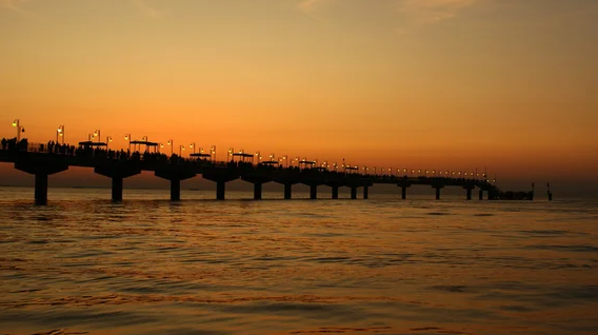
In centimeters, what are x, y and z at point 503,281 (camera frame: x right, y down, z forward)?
(545, 304, 1695)

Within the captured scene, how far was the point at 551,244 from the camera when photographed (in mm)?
29860

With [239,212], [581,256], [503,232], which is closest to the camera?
[581,256]

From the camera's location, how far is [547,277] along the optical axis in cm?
1812

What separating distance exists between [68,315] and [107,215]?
41592 millimetres

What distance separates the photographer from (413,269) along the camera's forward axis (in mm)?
19352

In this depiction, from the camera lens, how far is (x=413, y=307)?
511 inches

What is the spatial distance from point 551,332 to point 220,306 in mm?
6176

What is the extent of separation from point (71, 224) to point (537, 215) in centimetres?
5064

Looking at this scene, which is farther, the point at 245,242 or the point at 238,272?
the point at 245,242

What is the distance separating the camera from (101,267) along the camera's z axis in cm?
1873

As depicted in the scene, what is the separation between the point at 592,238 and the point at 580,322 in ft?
83.1

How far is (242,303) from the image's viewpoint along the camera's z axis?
43.0 ft

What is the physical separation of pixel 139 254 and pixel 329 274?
7.86m

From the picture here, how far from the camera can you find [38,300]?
12996mm

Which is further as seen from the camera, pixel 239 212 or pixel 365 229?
pixel 239 212

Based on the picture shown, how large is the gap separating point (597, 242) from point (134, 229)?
24.4 metres

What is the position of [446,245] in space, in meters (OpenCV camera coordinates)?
(6.53, 3.46, 28.12)

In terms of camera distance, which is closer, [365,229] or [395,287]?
[395,287]

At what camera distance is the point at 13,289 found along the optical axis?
14.3 meters

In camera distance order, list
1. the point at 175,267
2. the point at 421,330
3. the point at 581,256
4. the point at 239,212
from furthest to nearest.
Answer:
the point at 239,212
the point at 581,256
the point at 175,267
the point at 421,330

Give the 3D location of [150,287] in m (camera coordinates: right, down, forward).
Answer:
(-3.50, 2.81, 15.04)

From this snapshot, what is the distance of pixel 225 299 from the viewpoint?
13.5 metres
